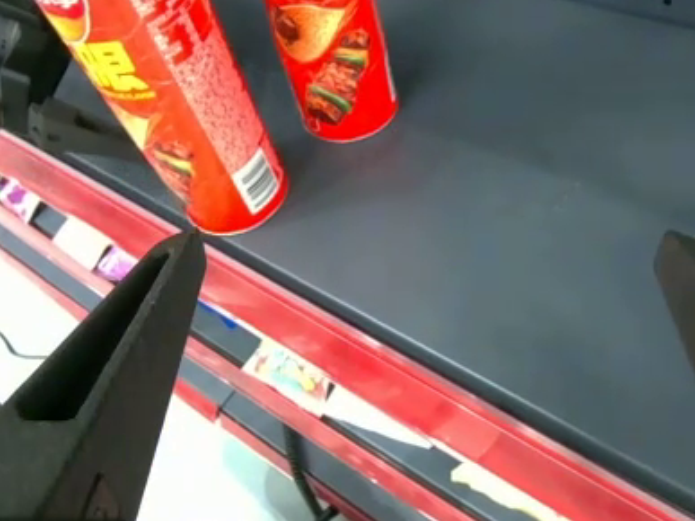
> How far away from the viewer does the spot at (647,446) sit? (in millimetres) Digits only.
237
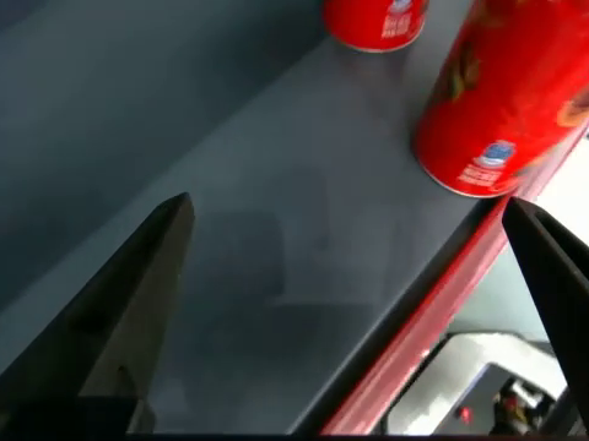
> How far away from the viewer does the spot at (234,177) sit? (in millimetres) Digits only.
218
